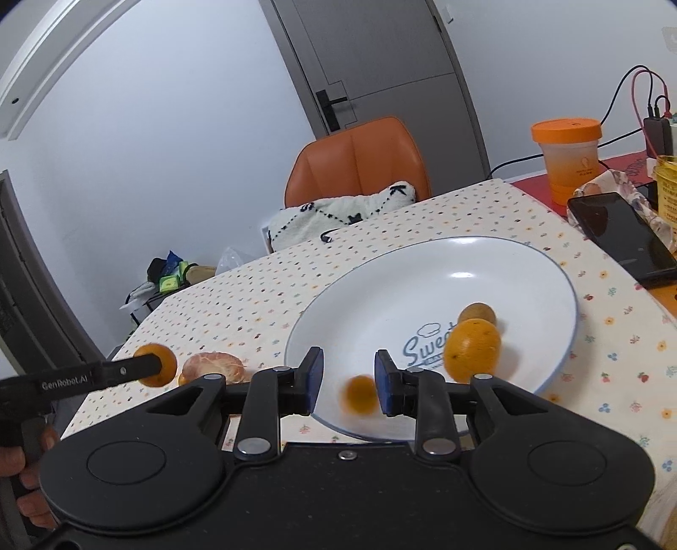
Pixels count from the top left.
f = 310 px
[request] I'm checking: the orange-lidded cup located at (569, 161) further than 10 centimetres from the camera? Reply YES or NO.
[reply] YES.
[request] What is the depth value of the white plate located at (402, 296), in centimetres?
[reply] 28.2 centimetres.
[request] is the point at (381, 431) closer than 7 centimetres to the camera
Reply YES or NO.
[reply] NO.
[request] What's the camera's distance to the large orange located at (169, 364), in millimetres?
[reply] 228 millimetres.
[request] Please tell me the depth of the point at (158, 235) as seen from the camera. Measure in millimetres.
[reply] 1828 millimetres.
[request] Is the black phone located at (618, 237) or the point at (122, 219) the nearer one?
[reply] The black phone located at (618, 237).
